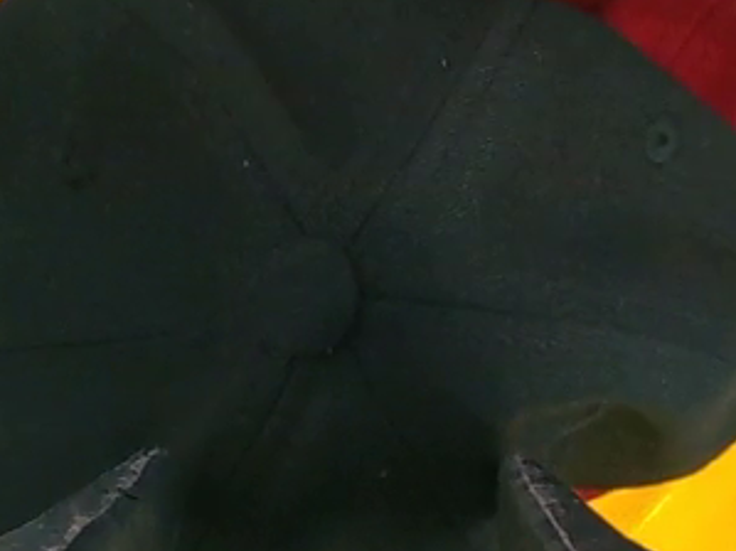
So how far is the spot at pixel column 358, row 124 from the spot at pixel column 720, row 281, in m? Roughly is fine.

~0.07 m

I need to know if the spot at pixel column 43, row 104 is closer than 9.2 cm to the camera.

No

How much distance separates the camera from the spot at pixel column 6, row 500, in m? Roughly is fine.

~0.17 m

